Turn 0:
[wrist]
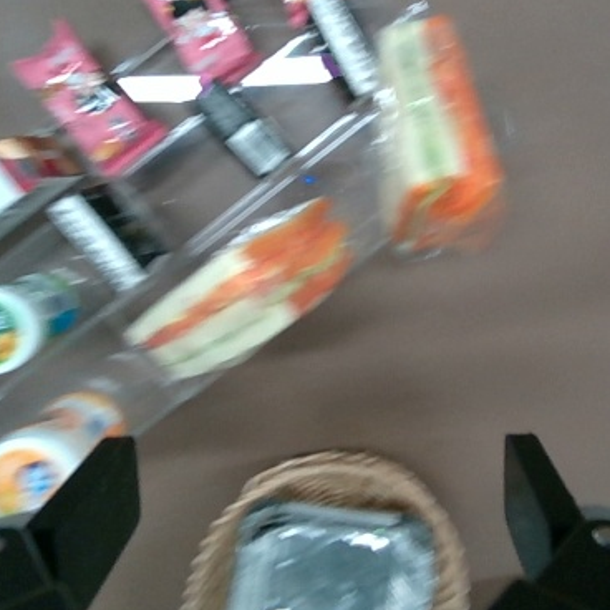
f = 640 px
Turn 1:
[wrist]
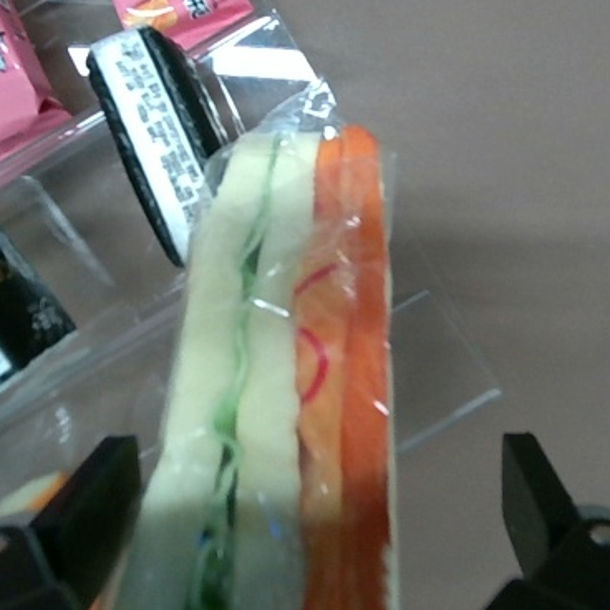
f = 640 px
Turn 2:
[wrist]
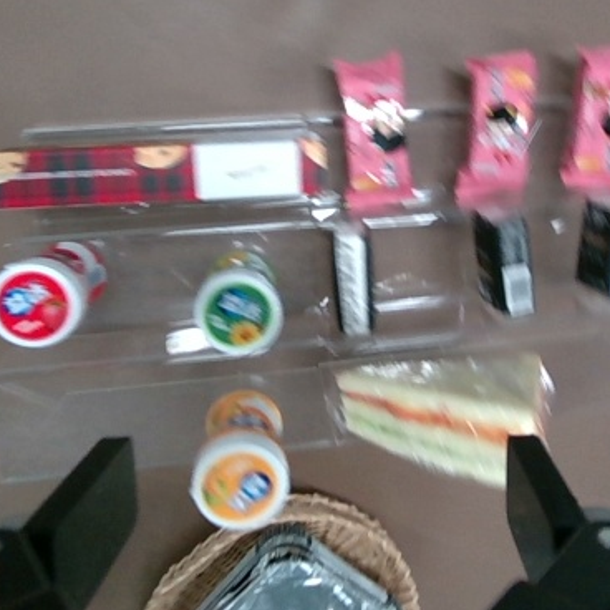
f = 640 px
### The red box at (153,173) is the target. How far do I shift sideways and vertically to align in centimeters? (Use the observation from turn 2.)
left by 14.4 / up by 5.0

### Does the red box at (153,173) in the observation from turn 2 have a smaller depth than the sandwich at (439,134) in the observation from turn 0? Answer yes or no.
no

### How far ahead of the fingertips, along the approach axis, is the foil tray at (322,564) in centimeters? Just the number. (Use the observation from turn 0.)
34.1

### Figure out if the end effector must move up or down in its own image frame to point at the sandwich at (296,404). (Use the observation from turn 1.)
up

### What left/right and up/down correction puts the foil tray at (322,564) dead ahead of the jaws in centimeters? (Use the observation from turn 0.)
left by 2.9 / down by 27.7

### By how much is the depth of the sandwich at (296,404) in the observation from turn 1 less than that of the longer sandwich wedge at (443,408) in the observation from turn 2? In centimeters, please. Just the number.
26.6

